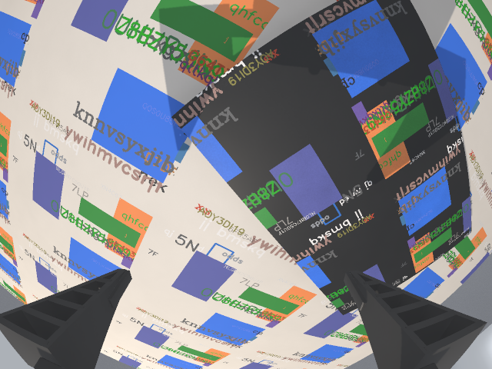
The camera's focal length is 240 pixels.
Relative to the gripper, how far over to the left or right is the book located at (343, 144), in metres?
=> 0.057 m to the right.
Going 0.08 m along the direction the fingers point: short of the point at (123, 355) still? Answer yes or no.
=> Yes.
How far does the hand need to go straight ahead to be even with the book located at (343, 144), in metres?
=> 0.033 m along the approach axis.
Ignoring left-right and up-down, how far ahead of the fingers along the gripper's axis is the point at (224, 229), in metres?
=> Roughly 0.059 m ahead of the tips.
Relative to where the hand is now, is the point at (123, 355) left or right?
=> I'm going with left.
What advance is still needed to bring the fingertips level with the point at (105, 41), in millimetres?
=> Approx. 41 mm.
